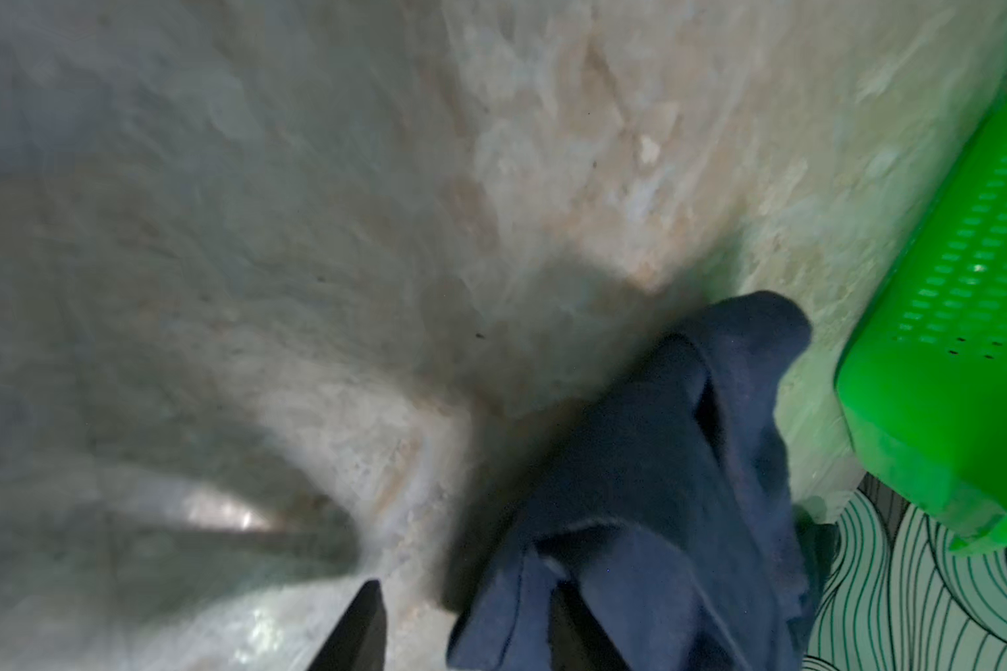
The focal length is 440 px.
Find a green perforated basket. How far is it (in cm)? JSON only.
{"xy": [973, 378], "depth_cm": 22.7}
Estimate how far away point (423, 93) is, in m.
0.069
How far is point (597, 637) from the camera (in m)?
0.075
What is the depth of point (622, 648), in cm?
10.7
